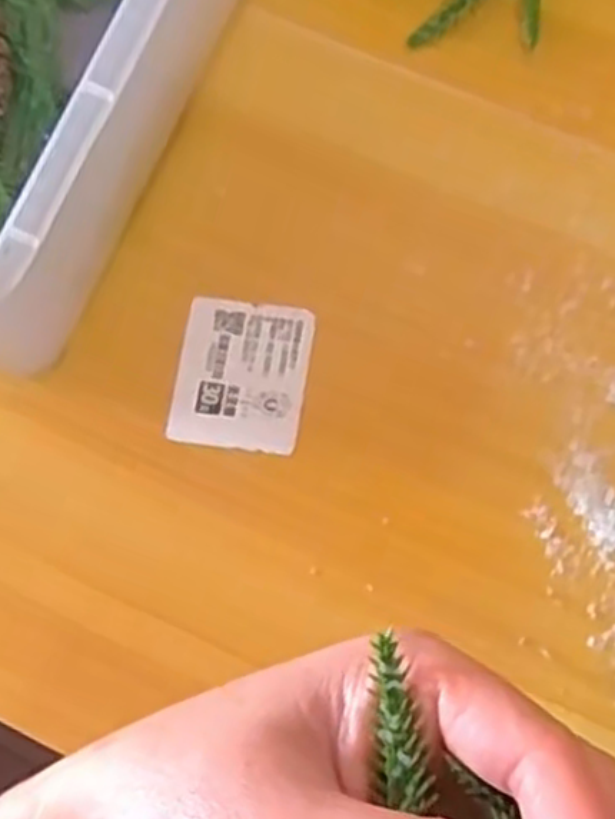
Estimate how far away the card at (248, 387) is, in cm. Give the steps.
Endpoints: (252, 303), (228, 450)
Real size ≈ 5.7 cm
Apparent size = √((252 − 228)² + (450 − 303)²) = 149 px
Focal length ≈ 1000 px
Depth = focal length × real size / apparent size = 1000 × 5.7 / 149 = 38.3 cm
